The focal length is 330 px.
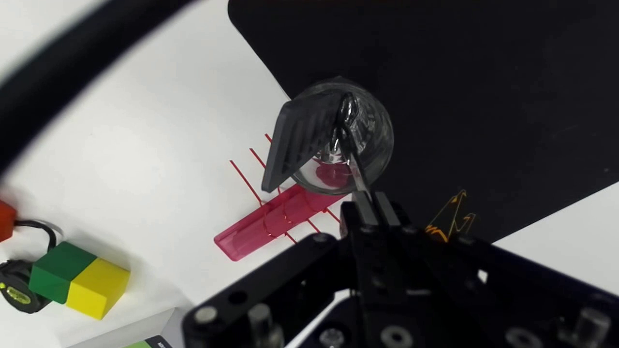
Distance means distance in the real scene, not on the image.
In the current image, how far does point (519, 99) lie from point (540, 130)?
39 millimetres

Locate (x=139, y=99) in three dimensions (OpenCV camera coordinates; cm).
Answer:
(-17.7, -8.0, 35.5)

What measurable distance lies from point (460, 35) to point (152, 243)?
0.423 m

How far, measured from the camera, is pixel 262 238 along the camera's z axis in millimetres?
379

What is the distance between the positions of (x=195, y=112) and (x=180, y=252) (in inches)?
7.55

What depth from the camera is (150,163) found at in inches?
15.14

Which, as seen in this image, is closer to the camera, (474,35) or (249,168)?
(474,35)

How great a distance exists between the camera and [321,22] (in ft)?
0.993

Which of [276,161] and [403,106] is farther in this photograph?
[403,106]

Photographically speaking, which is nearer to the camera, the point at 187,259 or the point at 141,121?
the point at 141,121

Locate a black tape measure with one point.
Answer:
(20, 280)

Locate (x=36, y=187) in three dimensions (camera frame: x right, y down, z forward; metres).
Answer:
(-0.339, 0.017, 0.418)

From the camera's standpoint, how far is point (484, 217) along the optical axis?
0.362 m

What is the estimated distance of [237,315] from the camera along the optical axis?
84mm

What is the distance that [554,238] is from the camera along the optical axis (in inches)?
14.31

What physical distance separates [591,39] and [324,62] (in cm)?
22.8

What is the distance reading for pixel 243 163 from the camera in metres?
0.371

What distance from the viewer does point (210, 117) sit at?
35.4 cm
